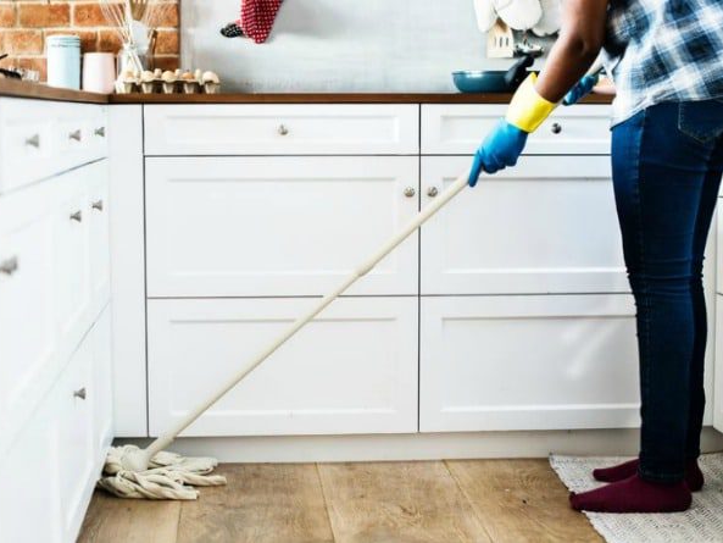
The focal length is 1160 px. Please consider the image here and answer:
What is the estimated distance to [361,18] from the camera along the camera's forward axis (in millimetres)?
3329

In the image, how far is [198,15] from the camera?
3269 mm

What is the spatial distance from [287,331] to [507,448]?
0.73 meters

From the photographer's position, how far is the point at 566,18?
7.32 ft

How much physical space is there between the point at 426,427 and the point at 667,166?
0.96 m

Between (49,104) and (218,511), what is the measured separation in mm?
1024

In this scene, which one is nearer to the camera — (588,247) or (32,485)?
(32,485)

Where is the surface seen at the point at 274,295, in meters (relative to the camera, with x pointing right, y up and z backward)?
(-0.21, -0.06, -2.84)

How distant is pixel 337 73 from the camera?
10.9 feet

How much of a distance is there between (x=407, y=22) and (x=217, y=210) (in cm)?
91

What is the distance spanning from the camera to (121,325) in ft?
9.27

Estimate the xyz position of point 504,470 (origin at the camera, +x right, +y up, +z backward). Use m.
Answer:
(0.35, -0.49, -2.88)

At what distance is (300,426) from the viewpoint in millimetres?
2892

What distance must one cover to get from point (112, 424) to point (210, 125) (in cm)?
77

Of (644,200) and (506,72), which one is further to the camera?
(506,72)

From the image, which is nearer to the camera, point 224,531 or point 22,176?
point 22,176

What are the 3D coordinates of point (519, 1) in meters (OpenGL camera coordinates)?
(0.45, 0.76, -3.30)

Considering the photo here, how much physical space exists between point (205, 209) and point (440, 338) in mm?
664

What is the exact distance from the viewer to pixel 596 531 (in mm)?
2437

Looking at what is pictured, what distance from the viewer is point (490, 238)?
289cm

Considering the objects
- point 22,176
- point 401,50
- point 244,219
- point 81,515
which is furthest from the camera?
point 401,50

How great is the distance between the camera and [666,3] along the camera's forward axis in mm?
2220

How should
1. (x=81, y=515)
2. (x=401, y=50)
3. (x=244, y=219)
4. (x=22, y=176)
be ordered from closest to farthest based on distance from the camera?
(x=22, y=176) → (x=81, y=515) → (x=244, y=219) → (x=401, y=50)
